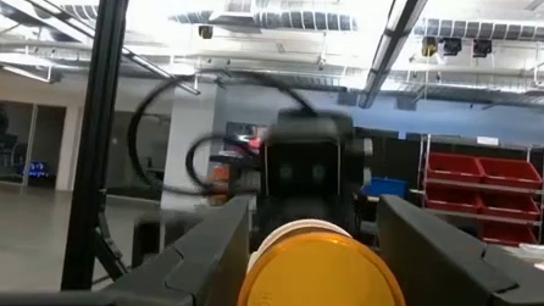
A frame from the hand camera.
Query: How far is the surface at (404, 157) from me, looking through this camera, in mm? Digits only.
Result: 4423
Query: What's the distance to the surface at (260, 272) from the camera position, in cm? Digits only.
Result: 9.0
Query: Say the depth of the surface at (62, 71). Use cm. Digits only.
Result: 553.5
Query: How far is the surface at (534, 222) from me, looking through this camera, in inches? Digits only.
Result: 154.0
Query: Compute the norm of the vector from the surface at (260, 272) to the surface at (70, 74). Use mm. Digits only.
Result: 6229
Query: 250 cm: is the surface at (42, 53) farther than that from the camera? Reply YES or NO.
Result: YES
